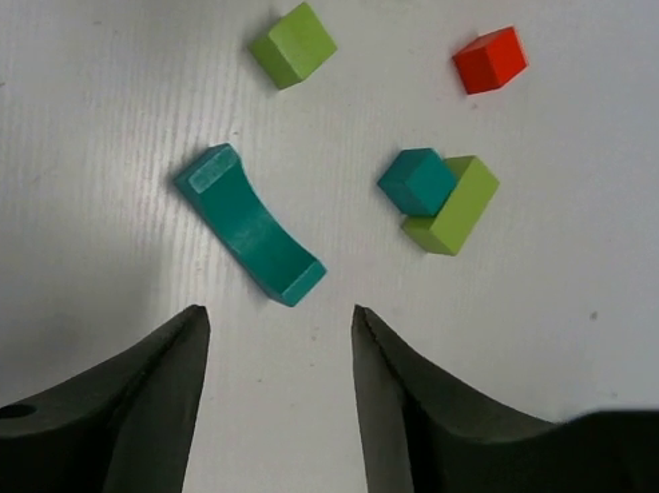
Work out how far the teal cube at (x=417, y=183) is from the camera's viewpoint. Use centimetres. 26.2 cm
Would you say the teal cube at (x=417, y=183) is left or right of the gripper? right
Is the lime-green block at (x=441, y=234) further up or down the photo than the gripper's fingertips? up
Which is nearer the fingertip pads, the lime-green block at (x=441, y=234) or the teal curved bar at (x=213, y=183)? the teal curved bar
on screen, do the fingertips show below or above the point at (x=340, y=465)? above
